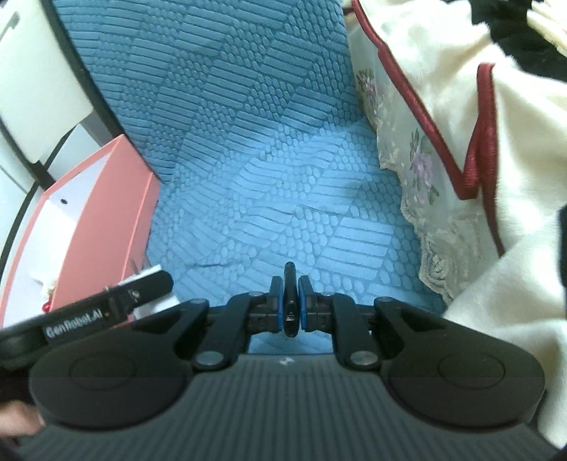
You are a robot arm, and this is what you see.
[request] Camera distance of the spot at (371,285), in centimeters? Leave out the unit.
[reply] 22.9
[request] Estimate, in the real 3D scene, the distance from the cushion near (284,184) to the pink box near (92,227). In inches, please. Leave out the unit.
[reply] 10.1
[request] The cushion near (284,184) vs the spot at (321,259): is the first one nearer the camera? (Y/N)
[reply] N.
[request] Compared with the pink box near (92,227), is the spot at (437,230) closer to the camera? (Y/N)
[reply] Y.
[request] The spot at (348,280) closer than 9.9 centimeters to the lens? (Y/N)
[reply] N.
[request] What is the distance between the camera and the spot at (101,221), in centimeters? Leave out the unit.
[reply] 26.8
